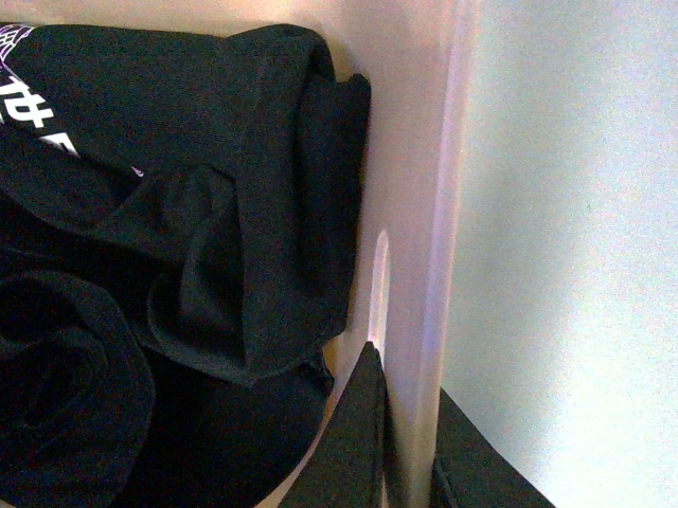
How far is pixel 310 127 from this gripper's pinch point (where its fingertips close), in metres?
0.079

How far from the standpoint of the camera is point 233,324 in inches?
6.37

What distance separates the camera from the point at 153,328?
0.167 meters

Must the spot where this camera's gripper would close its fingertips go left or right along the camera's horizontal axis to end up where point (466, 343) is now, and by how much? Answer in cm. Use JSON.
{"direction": "right", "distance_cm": 7.5}

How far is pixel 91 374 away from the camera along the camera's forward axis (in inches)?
7.65

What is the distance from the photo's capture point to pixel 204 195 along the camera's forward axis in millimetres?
196

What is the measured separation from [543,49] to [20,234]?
0.290 m

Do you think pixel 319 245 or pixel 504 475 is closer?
pixel 504 475

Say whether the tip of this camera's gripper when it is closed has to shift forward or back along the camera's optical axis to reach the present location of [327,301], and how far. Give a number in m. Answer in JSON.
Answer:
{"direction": "forward", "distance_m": 0.043}

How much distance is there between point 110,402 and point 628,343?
0.311 meters

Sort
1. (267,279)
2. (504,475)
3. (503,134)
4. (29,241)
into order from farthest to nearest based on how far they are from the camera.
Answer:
(503,134) > (29,241) > (267,279) > (504,475)

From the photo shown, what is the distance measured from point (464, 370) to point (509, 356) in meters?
0.031

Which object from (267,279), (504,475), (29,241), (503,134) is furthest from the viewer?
(503,134)

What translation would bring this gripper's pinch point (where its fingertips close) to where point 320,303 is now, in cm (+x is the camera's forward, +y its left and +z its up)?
(4.2, 1.4, 0.8)

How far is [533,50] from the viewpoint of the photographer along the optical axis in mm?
248

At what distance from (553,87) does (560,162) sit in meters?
0.045

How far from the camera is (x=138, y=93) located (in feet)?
0.564

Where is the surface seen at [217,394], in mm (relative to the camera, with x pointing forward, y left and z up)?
(212, 61, -68)

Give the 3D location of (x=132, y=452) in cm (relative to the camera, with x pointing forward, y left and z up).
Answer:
(18.1, 8.9, -8.4)

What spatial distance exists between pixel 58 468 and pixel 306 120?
0.178 metres

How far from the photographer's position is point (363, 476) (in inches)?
2.41

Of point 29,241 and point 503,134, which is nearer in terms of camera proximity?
point 29,241

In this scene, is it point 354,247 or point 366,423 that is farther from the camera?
point 354,247

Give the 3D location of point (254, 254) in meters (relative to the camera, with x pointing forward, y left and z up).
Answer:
(0.138, 0.028, 0.002)

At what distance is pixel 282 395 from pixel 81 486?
0.091 m

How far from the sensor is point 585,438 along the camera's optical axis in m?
0.290

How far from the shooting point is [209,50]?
0.166 metres
